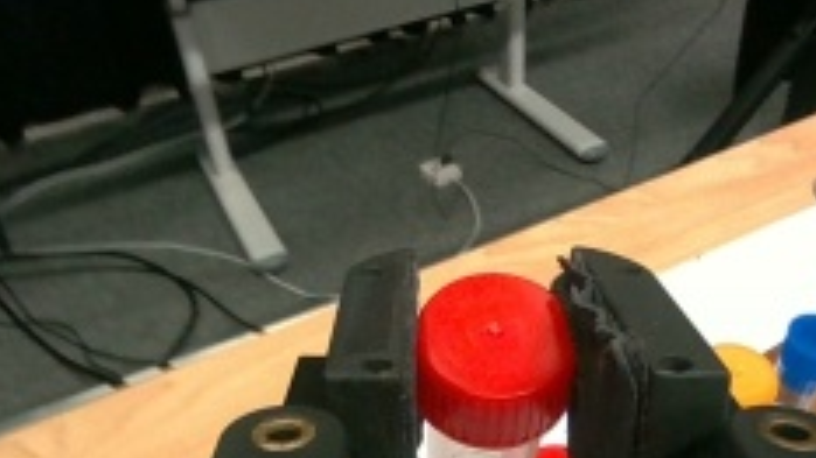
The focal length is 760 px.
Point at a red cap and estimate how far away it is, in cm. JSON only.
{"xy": [495, 351], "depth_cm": 9.6}
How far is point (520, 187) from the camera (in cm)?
159.2
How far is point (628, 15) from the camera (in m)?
2.260
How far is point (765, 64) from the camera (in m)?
1.489
